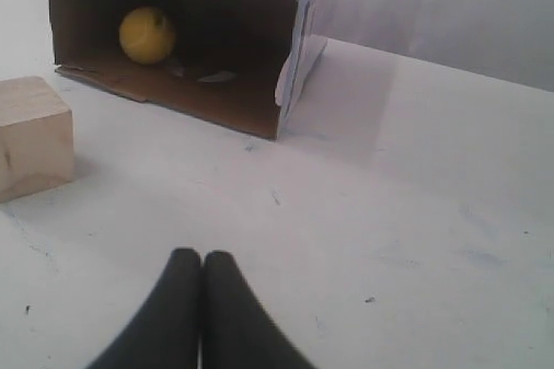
<question>Find the depth of the yellow tennis ball at (146, 33). A rough figure will do. Tell me briefly.</question>
<answer>The depth is 0.53 m.</answer>
<question>Checking: how far is the light wooden cube at (14, 120) from my camera right now? A rough figure will do. Tell me briefly.</question>
<answer>0.35 m from the camera.</answer>
<question>Tell me the width of the yellow tennis ball at (146, 33) in the real world. A rough figure will do. Tell me briefly.</question>
<answer>roughly 0.05 m</answer>
<question>Calculate the distance from the yellow tennis ball at (146, 33) to the light wooden cube at (14, 120). A rough figure will do. Tell me briefly.</question>
<answer>About 0.21 m, straight-line.</answer>
